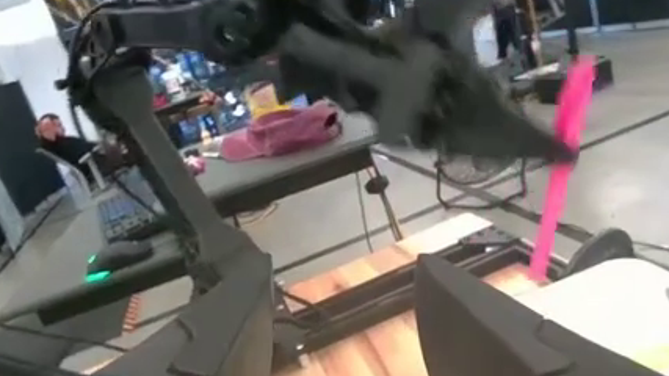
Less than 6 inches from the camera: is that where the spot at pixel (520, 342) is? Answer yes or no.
Yes.
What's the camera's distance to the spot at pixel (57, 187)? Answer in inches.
189.6 inches.
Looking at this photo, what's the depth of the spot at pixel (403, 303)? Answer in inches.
25.8 inches.
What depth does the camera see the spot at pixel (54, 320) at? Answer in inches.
34.4 inches.
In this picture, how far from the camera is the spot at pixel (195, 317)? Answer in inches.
2.9 inches.
